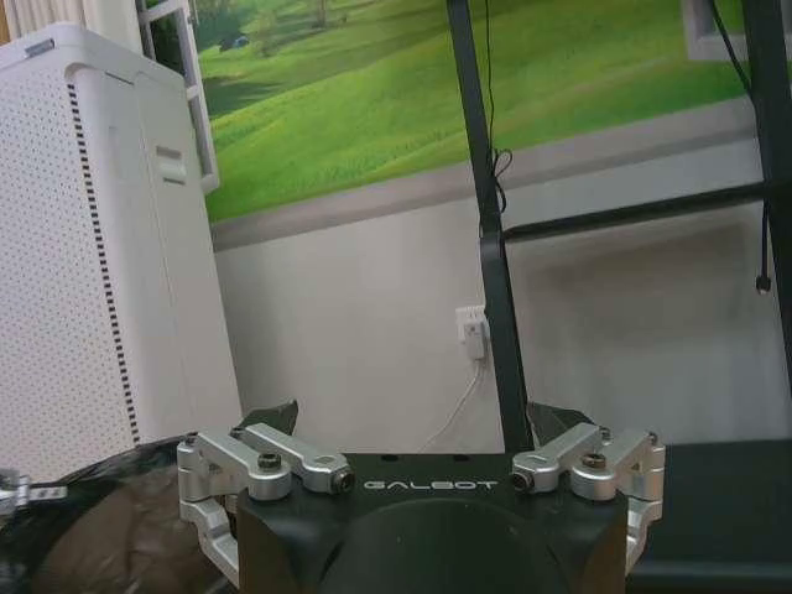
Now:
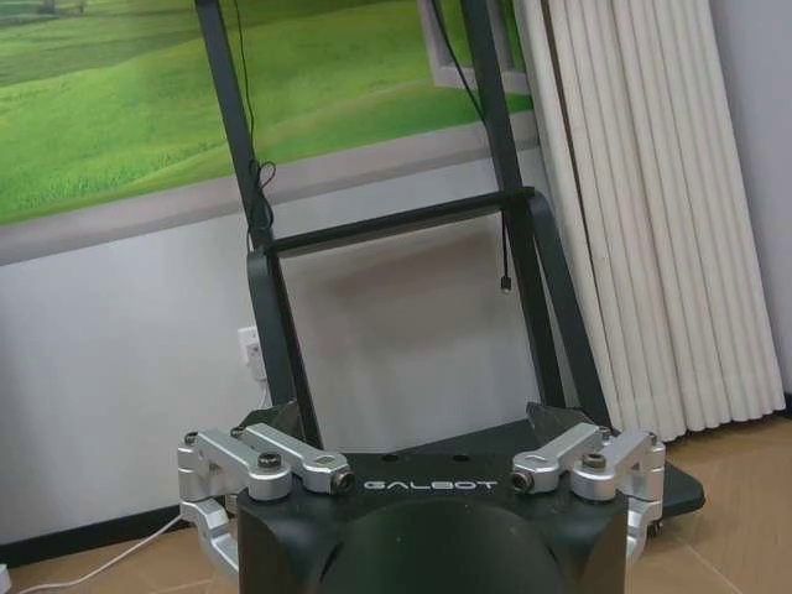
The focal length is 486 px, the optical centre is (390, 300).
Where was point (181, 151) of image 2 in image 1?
[418, 141]
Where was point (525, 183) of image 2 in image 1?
out of view
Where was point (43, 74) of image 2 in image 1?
[312, 79]
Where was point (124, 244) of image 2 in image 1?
[364, 225]
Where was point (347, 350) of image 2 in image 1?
[562, 339]
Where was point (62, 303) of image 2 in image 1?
[312, 274]
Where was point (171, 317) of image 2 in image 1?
[398, 292]
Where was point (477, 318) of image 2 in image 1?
[716, 319]
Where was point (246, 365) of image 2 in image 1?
[462, 343]
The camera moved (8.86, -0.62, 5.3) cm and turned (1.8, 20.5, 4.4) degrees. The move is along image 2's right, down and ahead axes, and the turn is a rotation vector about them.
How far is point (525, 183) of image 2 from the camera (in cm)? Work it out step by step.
Same point in image 1: out of view, so can't triangulate
Estimated depth ~ 108.4 cm
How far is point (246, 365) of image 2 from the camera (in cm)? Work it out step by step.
Same point in image 1: (462, 343)
Lens distortion: small
With the camera's turn undone = (462, 343) rotated by (-1.8, -20.5, -4.4) degrees = (290, 360)
Shift in x = 290 - 246 = 44 px
Pixels from centre = 290 - 390 = -100 px
Depth = (focal length * move right - pixels from centre * move ahead) / shift = (486 * 8.86 - (-100) * 5.3) / 44 = (4305.96 - (-530)) / 44 = 4835.96 / 44 = 109.9 cm
